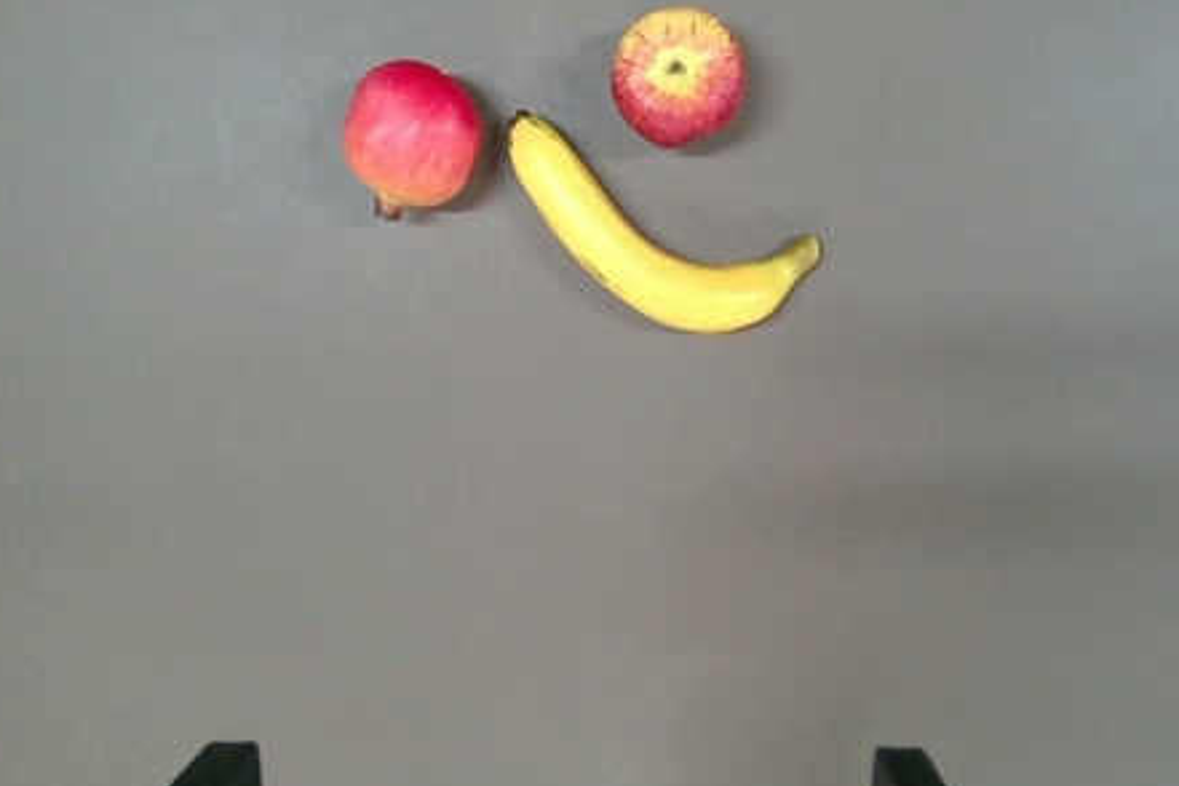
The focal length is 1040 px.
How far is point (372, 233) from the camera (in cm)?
63.4
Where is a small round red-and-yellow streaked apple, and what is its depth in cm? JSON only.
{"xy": [680, 65], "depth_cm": 54.4}
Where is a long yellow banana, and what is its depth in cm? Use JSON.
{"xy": [680, 292], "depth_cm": 59.3}
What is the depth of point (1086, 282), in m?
0.611
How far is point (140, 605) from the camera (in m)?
0.692
